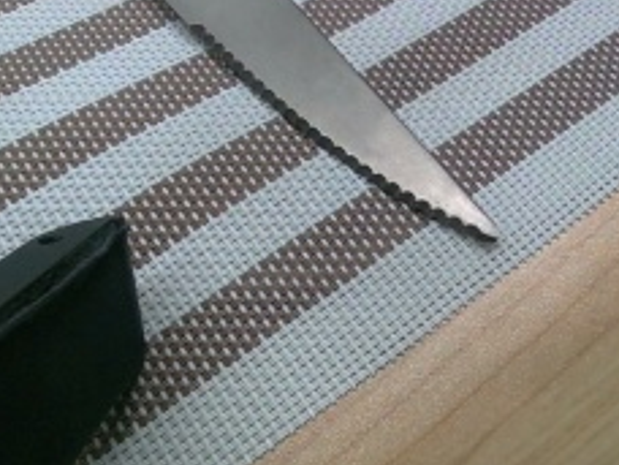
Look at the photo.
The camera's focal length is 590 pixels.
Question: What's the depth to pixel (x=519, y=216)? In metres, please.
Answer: about 0.100 metres

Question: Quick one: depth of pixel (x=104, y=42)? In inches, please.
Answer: about 5.0 inches

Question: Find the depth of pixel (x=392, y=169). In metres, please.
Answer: about 0.105 metres

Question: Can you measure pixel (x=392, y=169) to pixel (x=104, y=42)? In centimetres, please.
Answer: about 6.6 centimetres

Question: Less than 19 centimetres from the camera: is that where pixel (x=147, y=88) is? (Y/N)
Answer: Y

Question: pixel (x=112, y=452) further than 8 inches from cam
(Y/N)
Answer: N

